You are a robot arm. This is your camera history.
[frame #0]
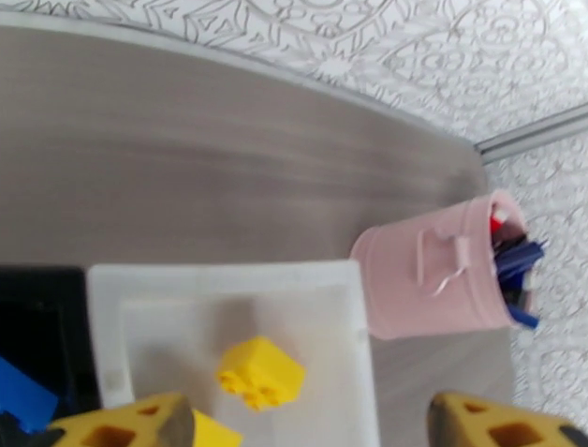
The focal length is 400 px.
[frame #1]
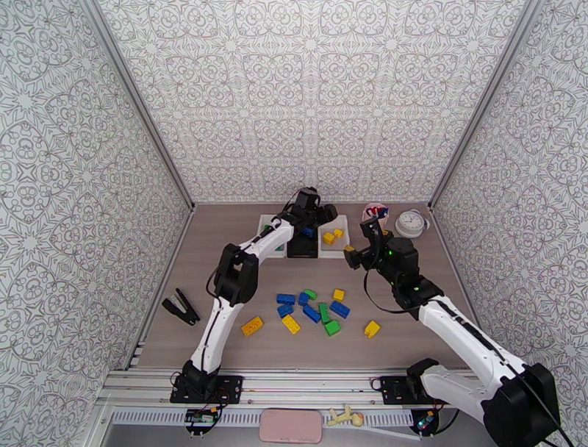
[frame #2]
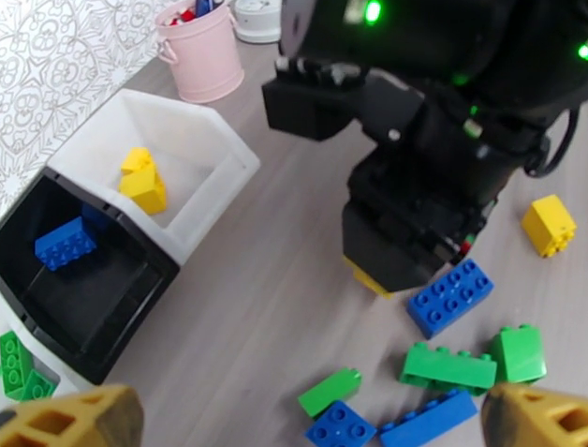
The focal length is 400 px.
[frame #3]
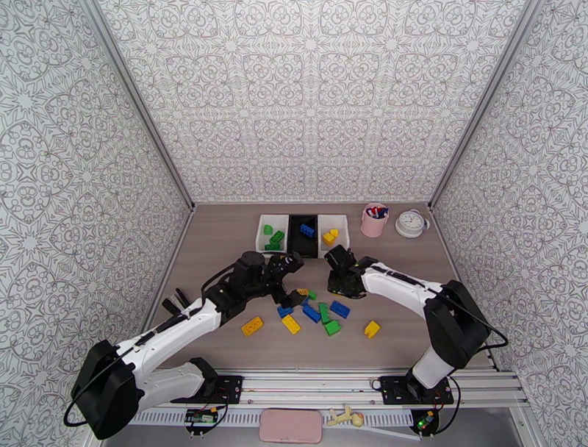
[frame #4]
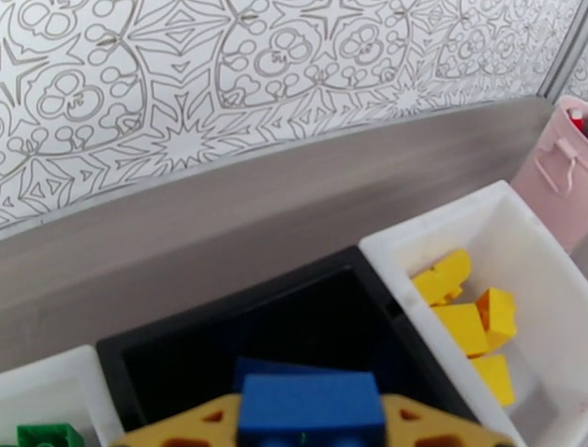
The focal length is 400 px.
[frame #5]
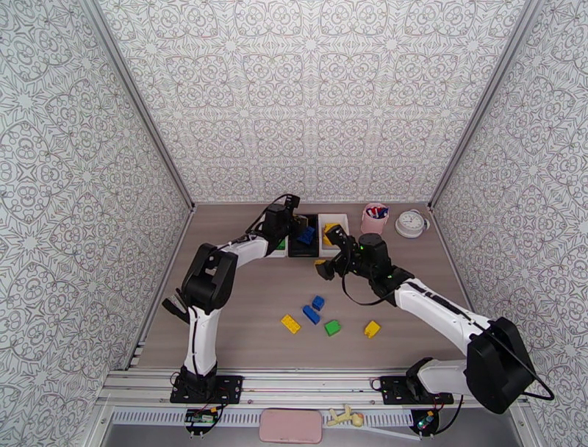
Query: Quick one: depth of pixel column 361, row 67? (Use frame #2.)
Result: Roughly 10.6 centimetres.
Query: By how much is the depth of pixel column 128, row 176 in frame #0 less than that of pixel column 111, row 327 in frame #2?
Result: 6.9 centimetres.
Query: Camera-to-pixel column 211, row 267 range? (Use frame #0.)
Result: Roughly 13.2 centimetres.
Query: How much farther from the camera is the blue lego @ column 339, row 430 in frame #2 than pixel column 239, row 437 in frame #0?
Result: 4.2 centimetres.
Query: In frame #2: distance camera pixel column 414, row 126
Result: Roughly 17.9 centimetres.
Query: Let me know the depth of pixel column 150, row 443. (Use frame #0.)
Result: Roughly 6.3 centimetres.
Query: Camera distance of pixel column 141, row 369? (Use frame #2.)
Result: Roughly 28.4 centimetres.
